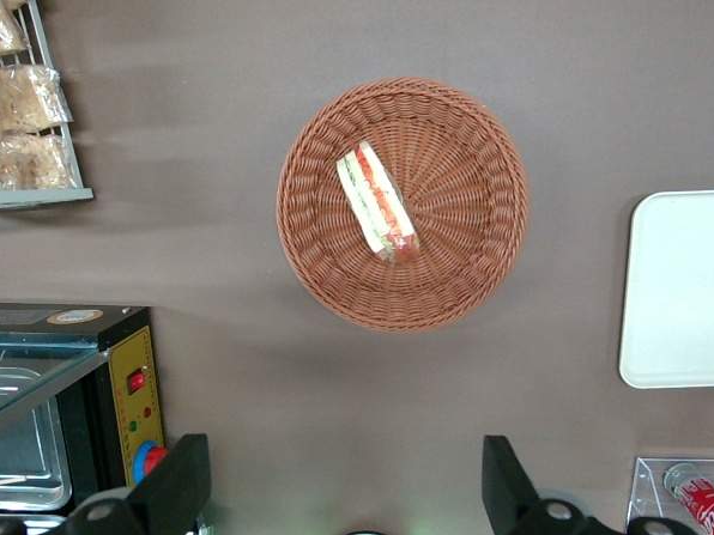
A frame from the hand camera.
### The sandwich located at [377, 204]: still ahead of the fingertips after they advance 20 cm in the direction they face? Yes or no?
Yes

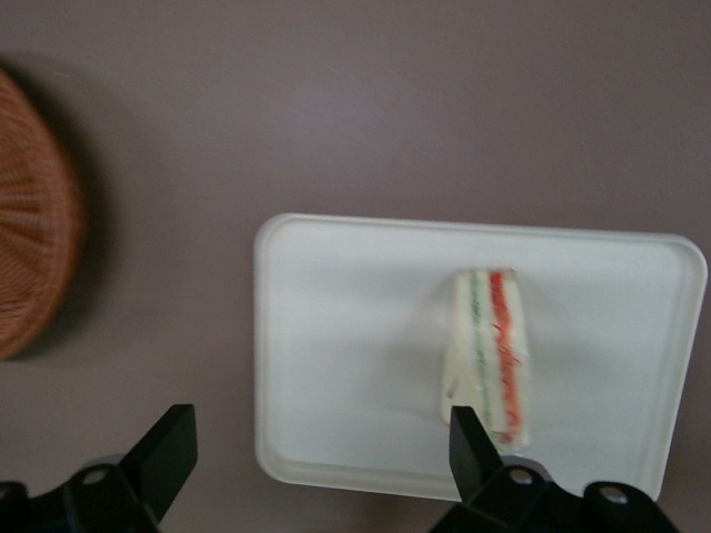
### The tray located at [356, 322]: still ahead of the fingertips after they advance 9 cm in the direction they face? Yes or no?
Yes

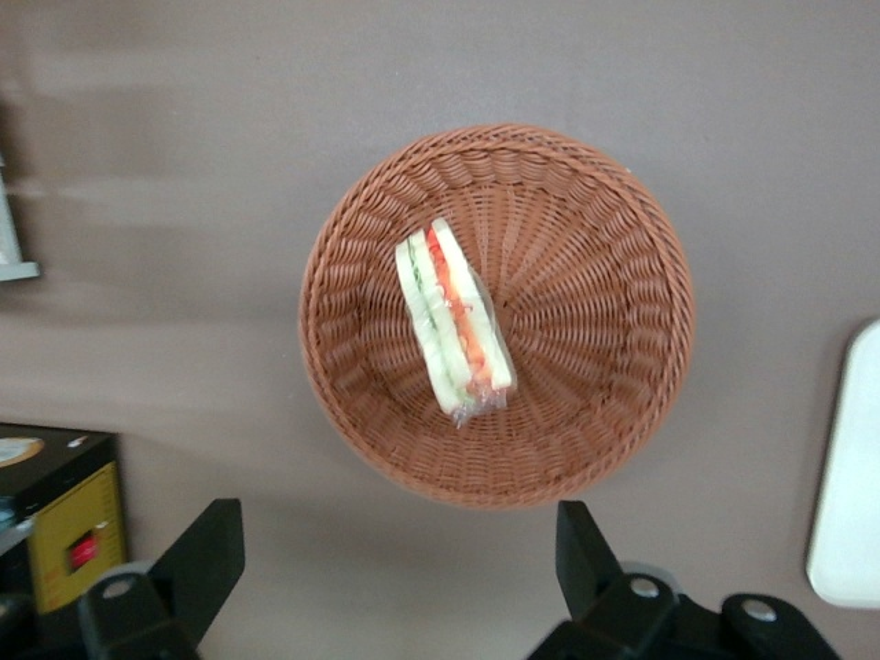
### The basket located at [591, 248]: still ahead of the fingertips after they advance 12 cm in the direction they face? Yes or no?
Yes

